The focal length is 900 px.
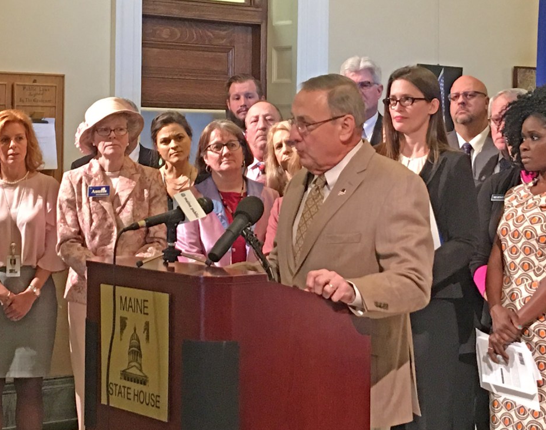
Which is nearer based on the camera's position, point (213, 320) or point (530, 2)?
point (213, 320)

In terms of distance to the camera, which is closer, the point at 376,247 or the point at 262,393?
the point at 262,393

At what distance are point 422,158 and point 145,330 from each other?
5.04 ft

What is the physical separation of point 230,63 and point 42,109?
1.65 meters

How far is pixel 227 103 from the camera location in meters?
5.34

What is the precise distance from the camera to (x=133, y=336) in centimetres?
194

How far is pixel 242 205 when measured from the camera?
2.05 metres

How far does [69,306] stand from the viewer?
3934 millimetres

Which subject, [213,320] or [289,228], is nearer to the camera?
[213,320]

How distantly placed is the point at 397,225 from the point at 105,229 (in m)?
1.85

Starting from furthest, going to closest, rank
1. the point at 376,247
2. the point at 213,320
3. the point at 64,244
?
the point at 64,244 > the point at 376,247 > the point at 213,320

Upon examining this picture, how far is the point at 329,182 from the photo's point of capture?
2364mm

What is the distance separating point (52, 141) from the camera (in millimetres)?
5022

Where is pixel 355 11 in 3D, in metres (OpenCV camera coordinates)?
(0.57, -1.39, 6.17)

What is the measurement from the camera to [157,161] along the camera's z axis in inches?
188

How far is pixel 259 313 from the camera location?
1846 mm

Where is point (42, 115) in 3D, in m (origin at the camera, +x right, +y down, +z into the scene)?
(-1.29, -0.56, 5.03)

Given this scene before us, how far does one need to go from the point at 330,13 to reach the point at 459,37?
1058 millimetres

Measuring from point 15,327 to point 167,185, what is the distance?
99cm

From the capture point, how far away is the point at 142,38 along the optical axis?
19.1 feet

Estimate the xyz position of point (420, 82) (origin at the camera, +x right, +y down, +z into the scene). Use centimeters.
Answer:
(52, -46, 314)

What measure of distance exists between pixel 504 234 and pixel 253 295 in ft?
5.82

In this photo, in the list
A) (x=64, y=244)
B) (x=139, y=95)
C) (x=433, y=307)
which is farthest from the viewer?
(x=139, y=95)
